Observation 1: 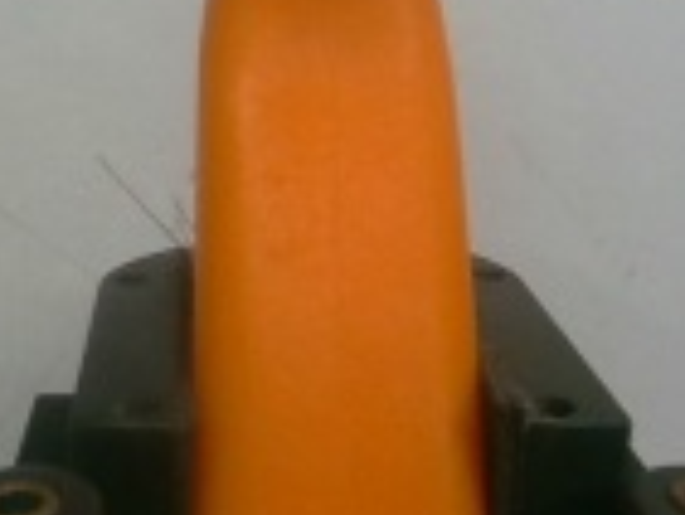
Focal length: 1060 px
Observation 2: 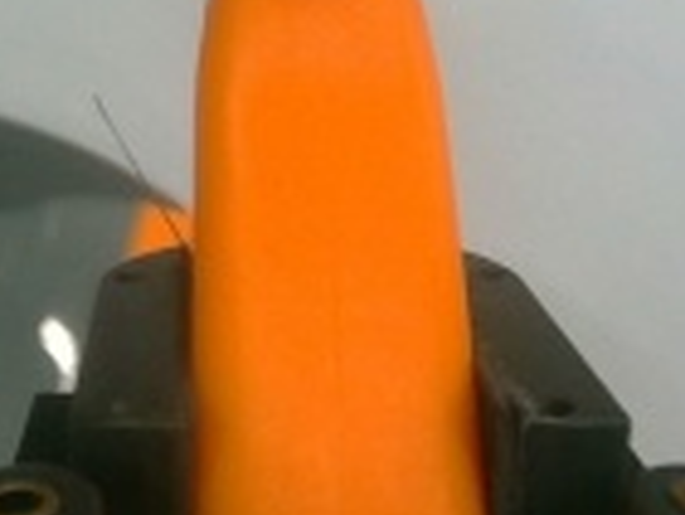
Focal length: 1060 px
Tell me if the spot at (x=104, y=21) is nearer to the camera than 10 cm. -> No.
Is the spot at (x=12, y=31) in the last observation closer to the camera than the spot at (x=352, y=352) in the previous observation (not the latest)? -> No.
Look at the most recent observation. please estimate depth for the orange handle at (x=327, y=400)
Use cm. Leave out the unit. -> 8.3
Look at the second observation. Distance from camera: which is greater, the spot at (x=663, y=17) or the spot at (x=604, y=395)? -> spot at (x=663, y=17)
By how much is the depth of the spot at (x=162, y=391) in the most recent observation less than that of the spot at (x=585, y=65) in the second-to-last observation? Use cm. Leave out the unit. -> 18.6
